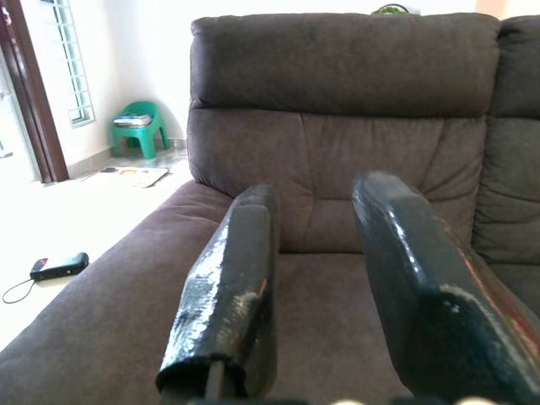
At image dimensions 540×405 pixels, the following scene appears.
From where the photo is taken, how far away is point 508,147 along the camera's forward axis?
0.753m

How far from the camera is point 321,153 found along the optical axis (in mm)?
759

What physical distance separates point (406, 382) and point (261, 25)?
78.2 cm

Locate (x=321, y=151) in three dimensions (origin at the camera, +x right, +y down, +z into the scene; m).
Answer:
(0.116, -0.095, 0.759)

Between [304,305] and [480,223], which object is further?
[480,223]

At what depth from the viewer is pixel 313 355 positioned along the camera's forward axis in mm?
505

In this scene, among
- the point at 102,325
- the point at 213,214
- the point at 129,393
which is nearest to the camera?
the point at 129,393

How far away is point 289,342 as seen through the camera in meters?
0.531

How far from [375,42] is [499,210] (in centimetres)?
47.2

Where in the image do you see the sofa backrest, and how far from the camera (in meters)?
(337, 76), 0.729 meters

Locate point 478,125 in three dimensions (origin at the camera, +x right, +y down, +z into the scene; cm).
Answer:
(47.6, -15.5, 76.6)

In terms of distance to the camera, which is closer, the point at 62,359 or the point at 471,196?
the point at 62,359

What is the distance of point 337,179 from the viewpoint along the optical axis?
757 mm

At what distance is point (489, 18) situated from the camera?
2.410 ft

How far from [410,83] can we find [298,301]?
514 mm

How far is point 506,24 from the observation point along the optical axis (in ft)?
2.412

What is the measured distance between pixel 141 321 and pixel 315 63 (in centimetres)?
59.5

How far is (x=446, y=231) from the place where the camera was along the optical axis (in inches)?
2.59
